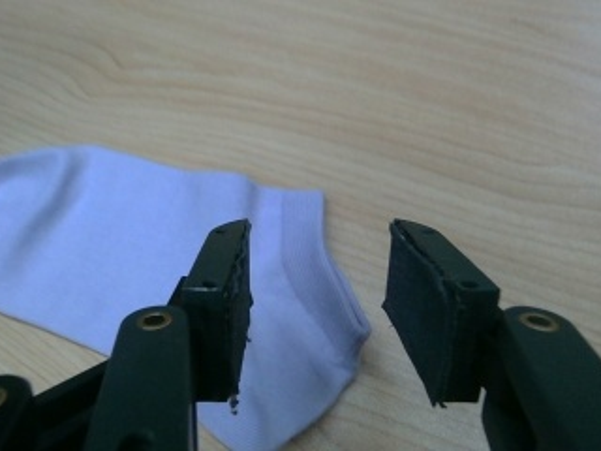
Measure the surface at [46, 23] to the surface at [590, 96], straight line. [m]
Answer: about 0.309m
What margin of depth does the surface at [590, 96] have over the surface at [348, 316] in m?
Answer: about 0.050m
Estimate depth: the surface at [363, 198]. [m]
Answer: about 0.169m
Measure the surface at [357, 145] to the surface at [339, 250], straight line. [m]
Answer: about 0.053m
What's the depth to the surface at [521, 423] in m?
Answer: about 0.062m
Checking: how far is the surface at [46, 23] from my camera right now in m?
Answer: about 0.252m
